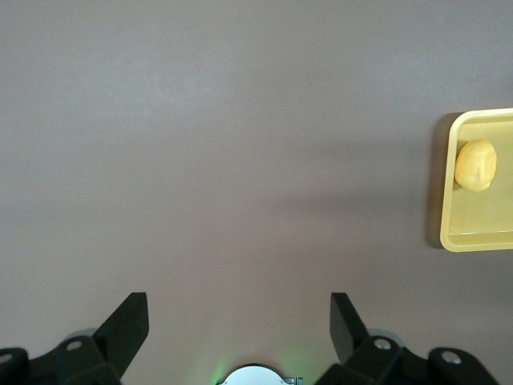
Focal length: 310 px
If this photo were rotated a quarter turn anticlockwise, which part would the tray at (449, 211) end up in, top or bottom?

Top.

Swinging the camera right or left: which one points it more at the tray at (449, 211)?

Right.

